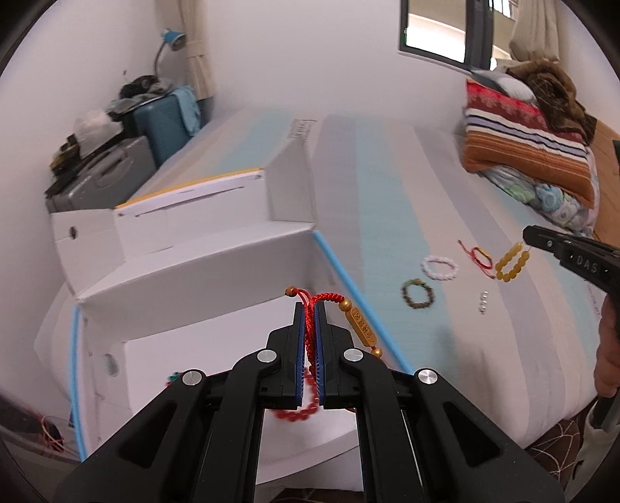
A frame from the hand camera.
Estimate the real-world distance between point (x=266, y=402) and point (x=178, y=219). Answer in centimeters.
About 45.9 cm.
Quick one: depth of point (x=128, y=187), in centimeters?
About 66.3 cm.
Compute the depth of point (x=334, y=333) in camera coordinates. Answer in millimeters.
About 94 mm.
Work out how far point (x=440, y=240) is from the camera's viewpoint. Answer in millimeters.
About 471 mm.
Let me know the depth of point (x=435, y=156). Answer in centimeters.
About 83.0 cm.
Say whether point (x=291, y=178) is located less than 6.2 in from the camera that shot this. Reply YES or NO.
NO.
